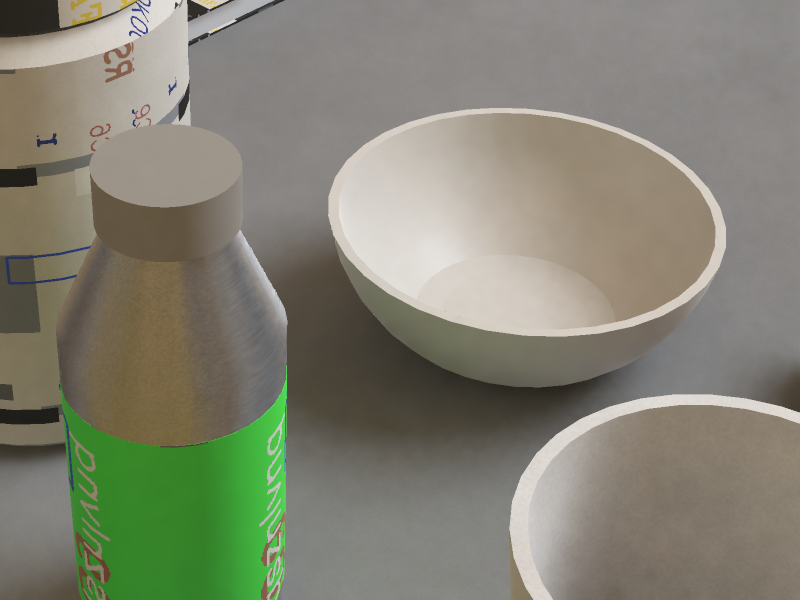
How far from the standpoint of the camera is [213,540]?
377 millimetres

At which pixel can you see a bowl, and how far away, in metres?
(524, 242), 0.542 metres

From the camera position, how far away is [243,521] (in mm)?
379

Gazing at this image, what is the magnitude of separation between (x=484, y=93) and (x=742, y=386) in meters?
0.173

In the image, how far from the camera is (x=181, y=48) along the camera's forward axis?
42.8 centimetres

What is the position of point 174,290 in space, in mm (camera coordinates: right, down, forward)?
(-45, -2, 344)

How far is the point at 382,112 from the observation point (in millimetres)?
613

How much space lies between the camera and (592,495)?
1.058 ft

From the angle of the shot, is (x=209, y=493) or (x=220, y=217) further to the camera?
(x=209, y=493)

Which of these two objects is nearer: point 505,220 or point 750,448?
point 750,448

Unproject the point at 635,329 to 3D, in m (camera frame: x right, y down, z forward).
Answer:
(0.062, 0.008, 0.458)

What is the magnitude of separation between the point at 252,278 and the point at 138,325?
0.085 ft

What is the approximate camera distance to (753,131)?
616 millimetres

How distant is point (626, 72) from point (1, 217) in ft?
0.976

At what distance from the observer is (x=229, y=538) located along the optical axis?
37.9 centimetres

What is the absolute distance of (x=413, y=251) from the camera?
1.740ft

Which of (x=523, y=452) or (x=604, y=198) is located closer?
(x=523, y=452)

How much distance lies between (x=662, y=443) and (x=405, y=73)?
1.097ft
